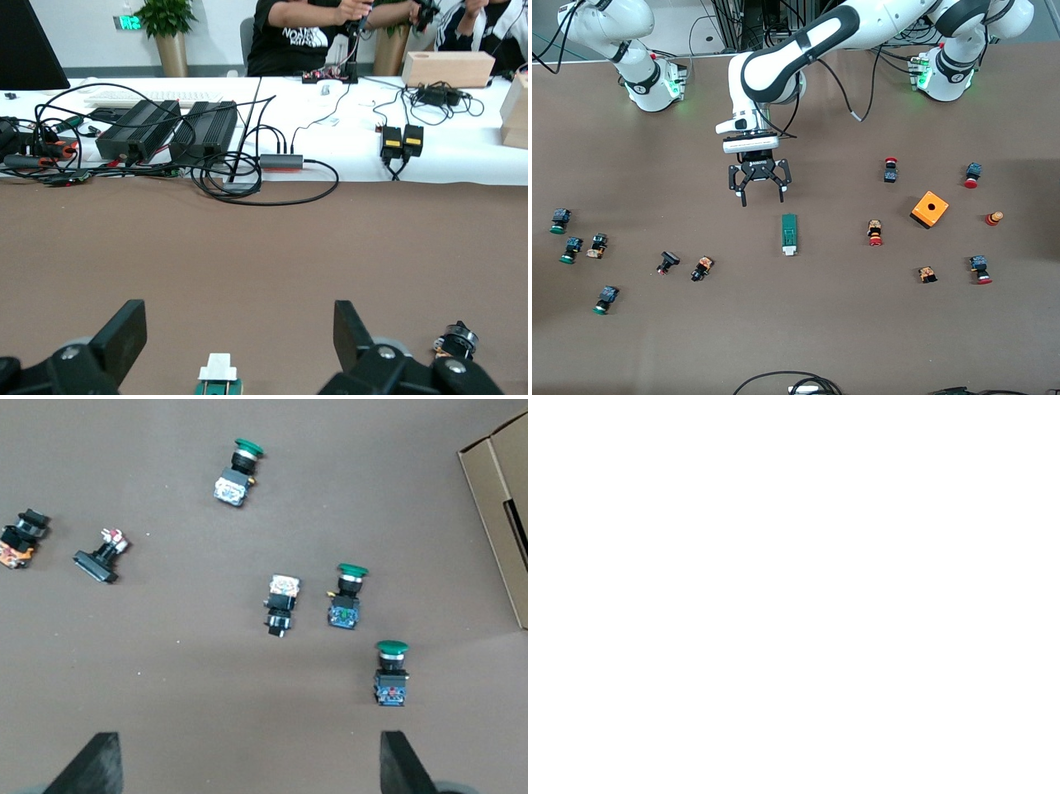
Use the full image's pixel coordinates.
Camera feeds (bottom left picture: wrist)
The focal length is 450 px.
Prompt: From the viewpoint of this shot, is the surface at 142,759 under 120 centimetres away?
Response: Yes.

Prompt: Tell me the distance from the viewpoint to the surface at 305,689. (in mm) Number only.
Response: 579

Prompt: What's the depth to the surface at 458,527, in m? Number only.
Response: 0.551

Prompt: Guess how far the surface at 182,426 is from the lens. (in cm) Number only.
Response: 56.4

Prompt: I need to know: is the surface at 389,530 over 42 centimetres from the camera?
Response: Yes.

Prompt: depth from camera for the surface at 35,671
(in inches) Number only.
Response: 23.6

